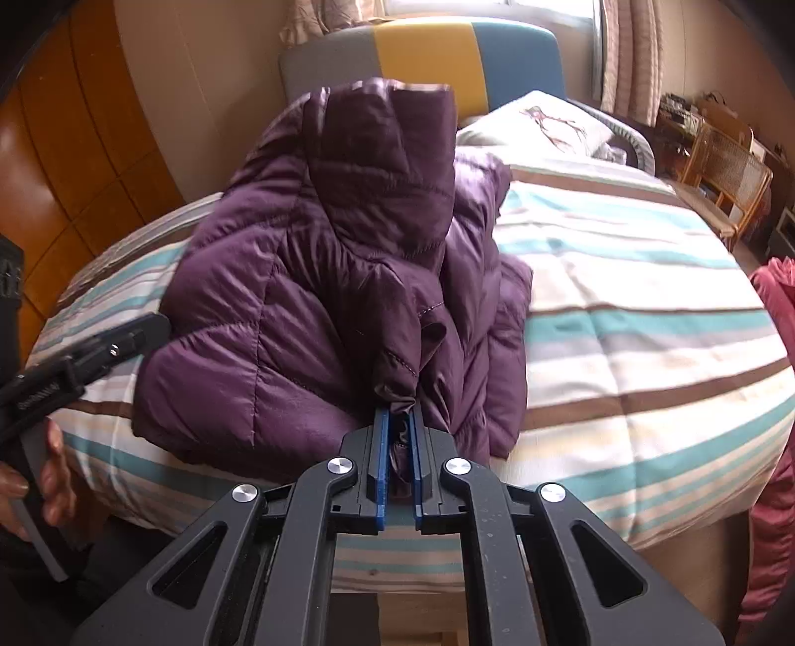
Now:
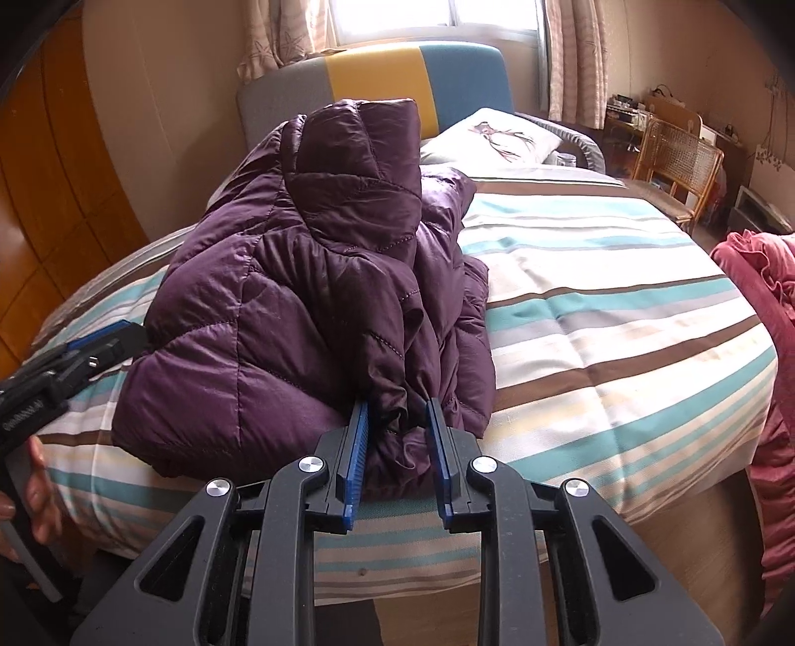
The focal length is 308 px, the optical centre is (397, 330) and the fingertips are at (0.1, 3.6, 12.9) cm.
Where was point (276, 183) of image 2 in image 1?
[299, 170]
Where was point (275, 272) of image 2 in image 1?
[298, 273]
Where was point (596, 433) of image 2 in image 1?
[619, 465]
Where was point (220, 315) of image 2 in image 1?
[241, 315]
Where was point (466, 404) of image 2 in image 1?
[495, 421]
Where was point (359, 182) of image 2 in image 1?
[387, 179]
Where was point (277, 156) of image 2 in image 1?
[299, 138]
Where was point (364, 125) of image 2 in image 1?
[395, 114]
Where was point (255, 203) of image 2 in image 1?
[277, 191]
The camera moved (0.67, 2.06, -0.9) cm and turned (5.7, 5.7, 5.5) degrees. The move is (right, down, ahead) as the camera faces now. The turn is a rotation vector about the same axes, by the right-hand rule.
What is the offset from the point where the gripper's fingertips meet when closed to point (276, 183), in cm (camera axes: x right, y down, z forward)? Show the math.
In image 1: (299, 170)
Lens distortion: too large to triangulate
Depth by eye ≈ 16.7 cm
Right of the camera ≈ -7.7 cm
Down from the camera ≈ -9.3 cm
Offset = (right, down, depth) - fingertips = (-7.7, -9.3, 16.7) - (0.1, 3.6, 12.9) = (-7.8, -12.9, 3.8) cm
Between the fingers? no
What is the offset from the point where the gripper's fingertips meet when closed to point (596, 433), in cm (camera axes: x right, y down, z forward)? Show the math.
In image 1: (619, 465)
Lens distortion: too large to triangulate
Depth by eye ≈ 15.1 cm
Right of the camera ≈ 12.1 cm
Down from the camera ≈ 6.2 cm
Offset = (right, down, depth) - fingertips = (12.1, 6.2, 15.1) - (0.1, 3.6, 12.9) = (12.0, 2.6, 2.2) cm
Between the fingers? no
